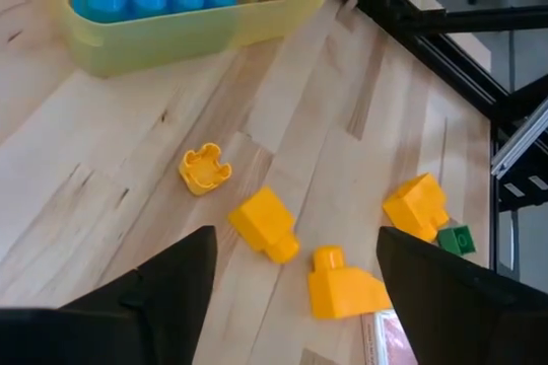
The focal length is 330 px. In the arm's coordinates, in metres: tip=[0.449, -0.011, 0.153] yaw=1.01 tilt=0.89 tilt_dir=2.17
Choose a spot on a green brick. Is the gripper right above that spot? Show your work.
Green brick: at (455, 237)
Spot straight below the gripper: (187, 296)
Error right in the picture: about 0.290 m
Error up in the picture: about 0.077 m
Picture right, in the arm's axes = (cos(yaw), sin(yaw)) = (cos(1.01), sin(1.01)) = (0.532, 0.847)
Picture up, in the arm's axes = (-sin(yaw), cos(yaw)) = (-0.847, 0.532)
Move = error right * picture right + error up * picture up = 0.290 * (0.532, 0.847) + 0.077 * (-0.847, 0.532) = (0.089, 0.287) m
New position = tip + move = (0.449, -0.011) + (0.089, 0.287) = (0.538, 0.276) m
Length of the move = sqrt(0.089^2 + 0.287^2) = 0.300 m
Lined up (within 0.02 m)? 0.300 >= 0.02, so no
